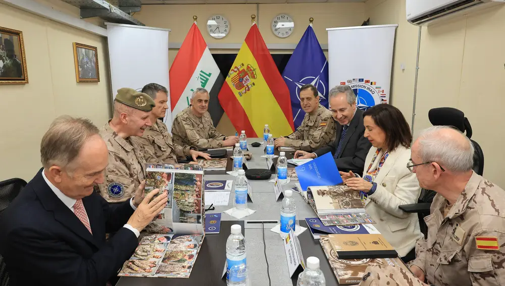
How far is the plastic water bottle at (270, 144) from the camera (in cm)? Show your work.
Endpoints: (270, 133), (270, 155)
Real size ~ 21.4 cm
Size in the image = 155 - 133 = 22 px
Focal length ~ 300 px
Depth = focal length * real size / size in the image = 300 * 21.4 / 22 = 291.8 cm
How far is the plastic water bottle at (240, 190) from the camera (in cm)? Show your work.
Endpoints: (243, 169), (239, 218)
Real size ~ 28.9 cm
Size in the image = sqrt((243 - 239)**2 + (218 - 169)**2) = 49 px
Depth = focal length * real size / size in the image = 300 * 28.9 / 49 = 176.9 cm
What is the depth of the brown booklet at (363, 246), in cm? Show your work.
Endpoints: (332, 247), (390, 245)
Real size ~ 24.7 cm
Size in the image = sqrt((390 - 332)**2 + (247 - 245)**2) = 58 px
Depth = focal length * real size / size in the image = 300 * 24.7 / 58 = 127.8 cm
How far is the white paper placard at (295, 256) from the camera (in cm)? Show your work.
Endpoints: (291, 230), (298, 271)
Real size ~ 16.6 cm
Size in the image = sqrt((298 - 291)**2 + (271 - 230)**2) = 42 px
Depth = focal length * real size / size in the image = 300 * 16.6 / 42 = 118.6 cm
